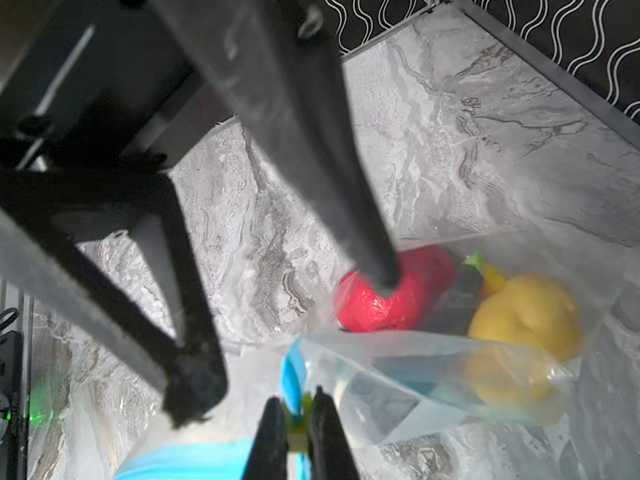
Which has the larger distance to the camera, the spot at column 467, row 170 or the yellow potato located at column 525, row 312? -> The spot at column 467, row 170
Determine whether the spot at column 550, row 62 is positioned farther from the camera than the spot at column 578, row 418. True or false? -> True
Depth-wise, which is further back, the spot at column 444, row 149 or the spot at column 194, row 27? -> The spot at column 444, row 149
Tell me the distance from the viewpoint to the spot at column 258, row 342. -> 401 mm
How far away from the viewer does the spot at column 263, row 320 sit? -> 410 mm
distance the spot at column 263, row 320 and the yellow potato located at column 525, row 312 -> 248 mm
What's the length of the vector from the spot at column 444, row 149 to the spot at column 578, row 418? -> 266 mm
In three-dimensional space, how far apart are the spot at column 550, row 62 and the spot at column 194, row 27? -> 549 mm
